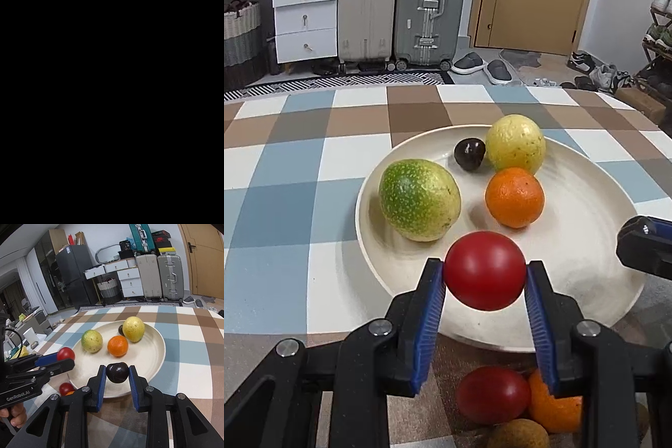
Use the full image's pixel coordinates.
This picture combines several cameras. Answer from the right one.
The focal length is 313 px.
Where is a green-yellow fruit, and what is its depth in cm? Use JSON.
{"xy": [419, 199], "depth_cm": 20.0}
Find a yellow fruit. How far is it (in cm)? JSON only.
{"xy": [516, 143], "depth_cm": 26.8}
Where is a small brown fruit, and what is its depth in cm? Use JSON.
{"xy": [518, 442], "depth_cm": 11.1}
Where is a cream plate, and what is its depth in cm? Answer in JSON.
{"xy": [589, 235], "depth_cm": 25.9}
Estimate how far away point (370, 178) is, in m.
0.232
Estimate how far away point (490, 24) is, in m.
2.493
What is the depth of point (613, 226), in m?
0.263
